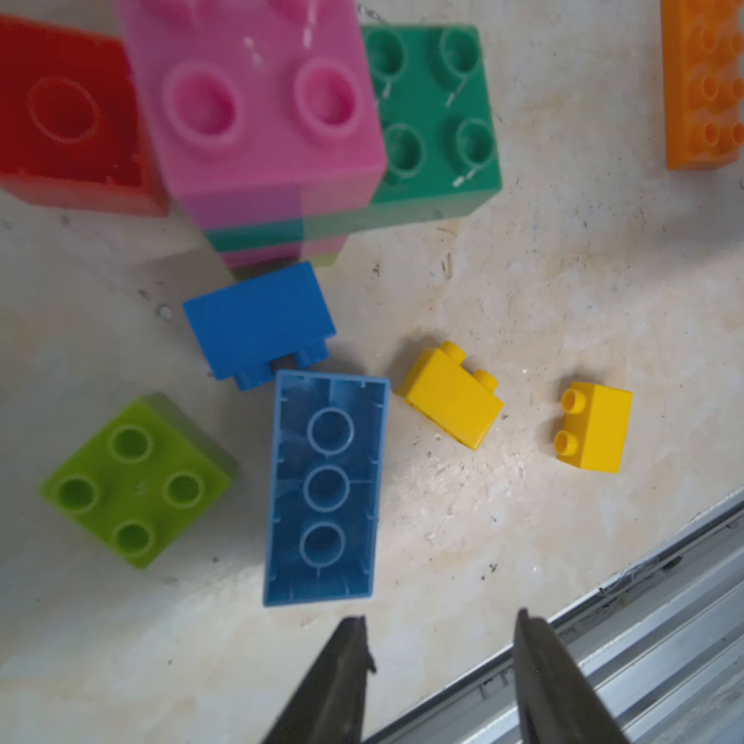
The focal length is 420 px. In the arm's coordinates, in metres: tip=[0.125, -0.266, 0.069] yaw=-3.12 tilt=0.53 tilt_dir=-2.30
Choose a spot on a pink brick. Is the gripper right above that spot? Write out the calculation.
Pink brick: pixel (253, 109)
Going straight down, the gripper lands at: (371, 531)
Error right in the image ≈ -0.033 m
Error up in the image ≈ 0.091 m
Image right, in the arm's axes = (cos(yaw), sin(yaw)) = (cos(-3.12), sin(-3.12)) = (-1.000, -0.022)
Image up, in the arm's axes = (-sin(yaw), cos(yaw)) = (0.022, -1.000)
Move = error right × image right + error up × image up = -0.033 × (-1.000, -0.022) + 0.091 × (0.022, -1.000) = (0.035, -0.090) m
Target = tip + move = (0.125, -0.266) + (0.035, -0.090) = (0.160, -0.356) m
Distance to move = √(0.035² + (-0.090)²) = 0.097 m
Lined up (within 0.02 m)? 0.097 ≥ 0.02, so no
